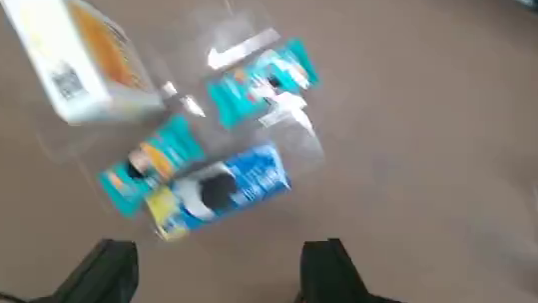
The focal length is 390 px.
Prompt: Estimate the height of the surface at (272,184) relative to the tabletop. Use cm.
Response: 8.7 centimeters.

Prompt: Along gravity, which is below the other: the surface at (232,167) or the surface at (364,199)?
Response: The surface at (364,199).

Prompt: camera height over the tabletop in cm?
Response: 57.3 centimeters.

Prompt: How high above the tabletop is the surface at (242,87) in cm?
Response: 12.7 centimeters.

